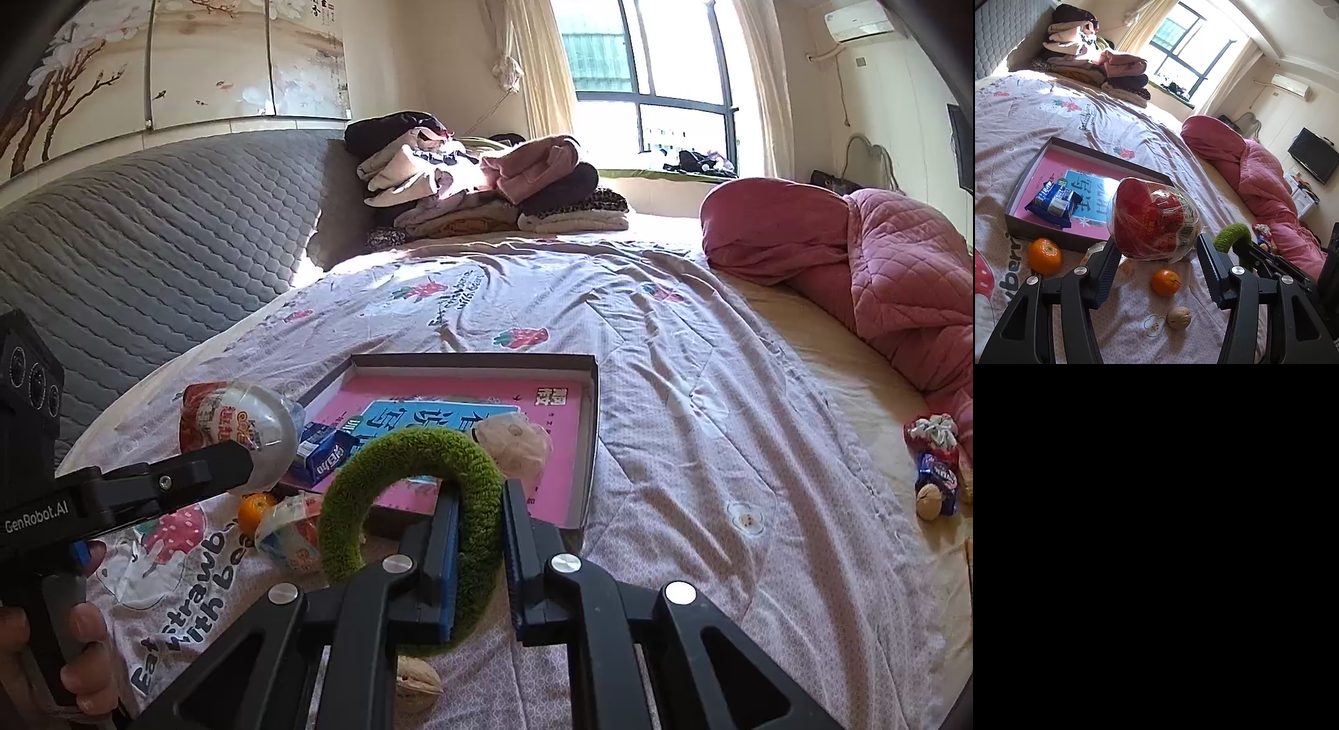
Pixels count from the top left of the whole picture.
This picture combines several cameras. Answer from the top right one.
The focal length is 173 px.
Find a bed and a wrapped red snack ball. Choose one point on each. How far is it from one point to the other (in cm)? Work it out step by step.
Bed: pixel (1136, 126), depth ≈ 68.5 cm
Wrapped red snack ball: pixel (1154, 221), depth ≈ 9.2 cm
Gap across the image ≈ 31.0 cm
Depth gap = 68.5 − 9.2 = 59.3 cm
Straight-line distance = √(gap across the image² + depth gap²) = √(31.0² + 59.3²) = 66.9 cm
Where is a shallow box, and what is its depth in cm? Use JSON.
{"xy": [1024, 182], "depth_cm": 19.4}
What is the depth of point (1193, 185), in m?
0.574
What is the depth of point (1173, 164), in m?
0.596
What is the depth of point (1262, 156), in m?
0.917
